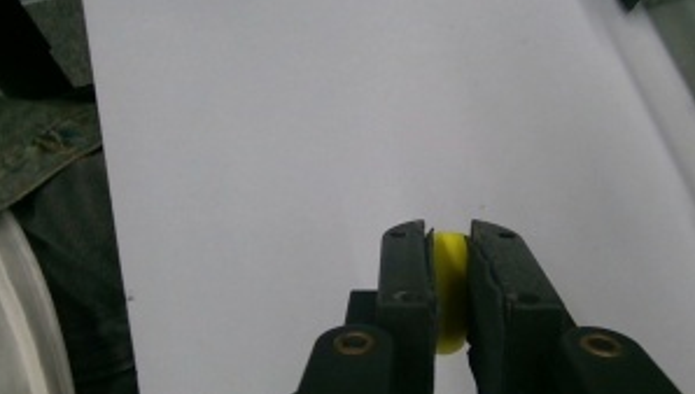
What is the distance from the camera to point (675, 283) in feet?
0.53

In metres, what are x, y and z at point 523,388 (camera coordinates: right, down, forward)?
(0.024, 0.026, 0.066)

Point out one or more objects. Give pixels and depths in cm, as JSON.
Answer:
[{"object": "white worktop", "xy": [311, 120], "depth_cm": 20.2}]

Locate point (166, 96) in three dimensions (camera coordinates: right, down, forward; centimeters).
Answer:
(-7.2, -4.0, 21.3)

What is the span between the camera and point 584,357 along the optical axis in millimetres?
58

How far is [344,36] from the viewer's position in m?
0.21

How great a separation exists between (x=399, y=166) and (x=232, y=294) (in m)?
0.08

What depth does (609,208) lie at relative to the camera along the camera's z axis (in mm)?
174

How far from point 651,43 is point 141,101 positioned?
20.6cm

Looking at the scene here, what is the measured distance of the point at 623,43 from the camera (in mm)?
197

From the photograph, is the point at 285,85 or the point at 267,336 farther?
the point at 285,85

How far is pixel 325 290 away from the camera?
6.99 inches

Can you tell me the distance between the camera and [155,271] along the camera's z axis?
18.7 centimetres

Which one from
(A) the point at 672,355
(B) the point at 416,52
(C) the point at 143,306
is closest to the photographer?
(A) the point at 672,355

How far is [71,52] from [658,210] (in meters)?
1.20

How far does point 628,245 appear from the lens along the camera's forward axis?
0.17 meters

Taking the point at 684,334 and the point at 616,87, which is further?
the point at 616,87

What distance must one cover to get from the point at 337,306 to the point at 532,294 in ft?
0.38
